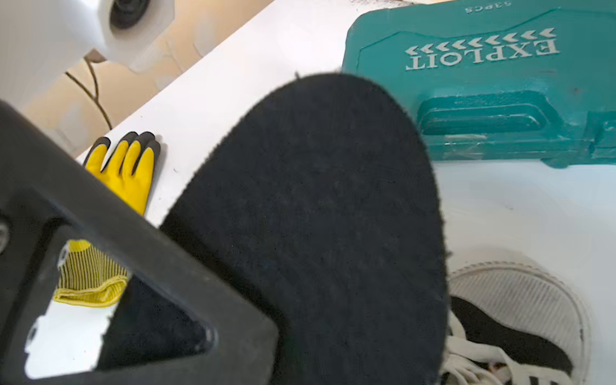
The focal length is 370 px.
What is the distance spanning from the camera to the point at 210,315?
7.9 centimetres

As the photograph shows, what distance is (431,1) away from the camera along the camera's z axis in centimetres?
57.8

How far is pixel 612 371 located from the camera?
24.6 centimetres

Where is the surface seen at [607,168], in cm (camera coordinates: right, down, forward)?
(23.2, -1.5, 33.8)

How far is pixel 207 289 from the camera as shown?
79mm

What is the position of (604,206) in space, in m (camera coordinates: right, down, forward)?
(0.217, 0.012, 0.318)

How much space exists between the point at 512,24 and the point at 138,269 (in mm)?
417

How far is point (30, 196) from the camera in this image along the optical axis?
7.0 centimetres

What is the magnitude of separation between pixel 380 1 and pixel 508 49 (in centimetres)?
27.2

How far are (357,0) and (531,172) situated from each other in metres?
0.378

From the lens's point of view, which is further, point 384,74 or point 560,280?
point 384,74

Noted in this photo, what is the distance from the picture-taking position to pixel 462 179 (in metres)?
0.353

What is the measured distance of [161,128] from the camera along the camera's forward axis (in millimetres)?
492

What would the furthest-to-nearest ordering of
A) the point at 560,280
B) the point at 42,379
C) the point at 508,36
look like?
the point at 508,36 > the point at 560,280 > the point at 42,379

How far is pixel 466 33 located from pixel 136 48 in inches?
13.70

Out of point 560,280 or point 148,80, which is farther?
point 148,80

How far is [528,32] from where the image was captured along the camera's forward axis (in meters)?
0.381

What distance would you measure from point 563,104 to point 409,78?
0.117 meters

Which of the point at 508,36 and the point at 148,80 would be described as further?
the point at 148,80

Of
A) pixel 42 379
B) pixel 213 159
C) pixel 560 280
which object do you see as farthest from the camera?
pixel 560 280

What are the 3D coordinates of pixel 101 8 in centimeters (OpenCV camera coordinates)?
(-6.5, -5.4, 11.1)

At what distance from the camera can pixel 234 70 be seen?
0.547 metres
